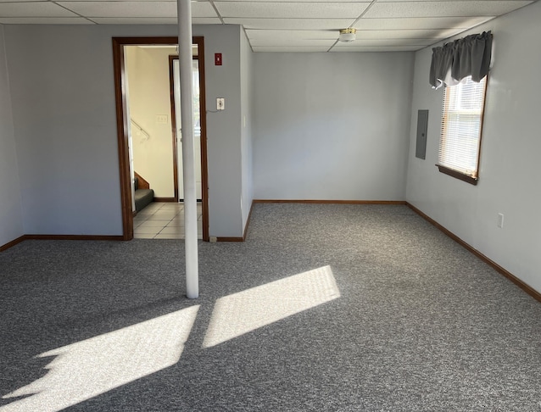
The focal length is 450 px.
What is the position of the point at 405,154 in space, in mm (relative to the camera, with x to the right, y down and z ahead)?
(1950, -740, 6535)

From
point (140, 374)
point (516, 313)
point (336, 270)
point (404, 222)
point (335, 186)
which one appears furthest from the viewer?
point (335, 186)

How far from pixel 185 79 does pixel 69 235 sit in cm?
263

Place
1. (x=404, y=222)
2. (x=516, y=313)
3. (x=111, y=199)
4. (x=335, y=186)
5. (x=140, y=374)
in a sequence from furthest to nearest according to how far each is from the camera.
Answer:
(x=335, y=186) → (x=404, y=222) → (x=111, y=199) → (x=516, y=313) → (x=140, y=374)

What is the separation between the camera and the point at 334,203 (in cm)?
673

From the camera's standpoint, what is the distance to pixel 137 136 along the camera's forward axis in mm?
6617

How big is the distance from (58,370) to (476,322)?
2.53 meters

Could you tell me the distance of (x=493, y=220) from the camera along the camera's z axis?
4.02 m

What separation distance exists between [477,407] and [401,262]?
2.09 m

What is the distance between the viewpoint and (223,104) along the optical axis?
4.47 meters

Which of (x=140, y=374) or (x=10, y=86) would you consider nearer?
(x=140, y=374)

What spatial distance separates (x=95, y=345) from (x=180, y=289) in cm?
93

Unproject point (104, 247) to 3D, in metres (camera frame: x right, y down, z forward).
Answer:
(-1.67, 0.41, 4.56)

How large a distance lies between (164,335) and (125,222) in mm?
2247

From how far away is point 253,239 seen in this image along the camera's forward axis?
4.85 m

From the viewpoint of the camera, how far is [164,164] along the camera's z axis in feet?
21.9

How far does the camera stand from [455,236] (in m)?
4.80

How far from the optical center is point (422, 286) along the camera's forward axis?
11.7 feet

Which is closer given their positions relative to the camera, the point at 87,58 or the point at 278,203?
the point at 87,58

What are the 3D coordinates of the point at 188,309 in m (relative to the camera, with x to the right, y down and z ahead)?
(-0.57, 0.72, 3.14)

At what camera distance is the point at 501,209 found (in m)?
3.88

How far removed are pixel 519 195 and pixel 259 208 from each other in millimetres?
3467

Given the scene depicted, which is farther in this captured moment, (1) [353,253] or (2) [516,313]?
(1) [353,253]
